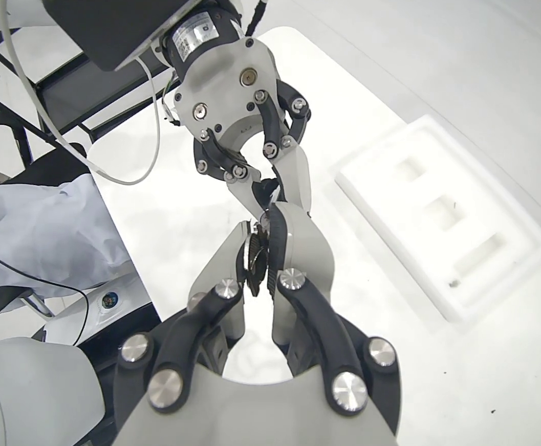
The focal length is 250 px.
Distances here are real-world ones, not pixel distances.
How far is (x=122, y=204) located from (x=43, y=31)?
2.474 metres

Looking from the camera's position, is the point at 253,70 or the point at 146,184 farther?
the point at 146,184

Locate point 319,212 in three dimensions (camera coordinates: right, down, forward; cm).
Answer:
(8.8, -2.2, 46.1)

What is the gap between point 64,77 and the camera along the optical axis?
0.959 metres

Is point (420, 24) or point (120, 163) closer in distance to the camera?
point (120, 163)

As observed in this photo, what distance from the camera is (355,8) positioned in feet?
4.615

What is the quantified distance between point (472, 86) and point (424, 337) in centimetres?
144.9

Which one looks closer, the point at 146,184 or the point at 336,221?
the point at 336,221

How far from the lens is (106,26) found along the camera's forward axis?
8.0 cm

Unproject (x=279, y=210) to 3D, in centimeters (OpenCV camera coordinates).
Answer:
(0.3, -0.6, 11.5)

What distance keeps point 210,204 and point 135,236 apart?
0.532 ft

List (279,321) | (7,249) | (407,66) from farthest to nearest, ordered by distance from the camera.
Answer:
(407,66) > (7,249) > (279,321)

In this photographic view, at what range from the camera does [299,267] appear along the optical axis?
96mm

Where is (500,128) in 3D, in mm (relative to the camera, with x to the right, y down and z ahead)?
(1118, -459, 1112)

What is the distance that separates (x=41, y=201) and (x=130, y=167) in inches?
8.69

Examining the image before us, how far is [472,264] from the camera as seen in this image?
0.379m

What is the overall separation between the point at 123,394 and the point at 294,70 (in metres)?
0.644

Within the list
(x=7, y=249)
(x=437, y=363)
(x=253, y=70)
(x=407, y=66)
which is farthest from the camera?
(x=407, y=66)

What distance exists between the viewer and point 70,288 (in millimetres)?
570

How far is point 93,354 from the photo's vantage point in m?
0.689

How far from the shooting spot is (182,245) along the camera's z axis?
46.6 cm

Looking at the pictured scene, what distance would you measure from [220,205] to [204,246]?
8.5cm

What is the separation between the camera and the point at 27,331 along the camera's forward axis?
3.719 ft
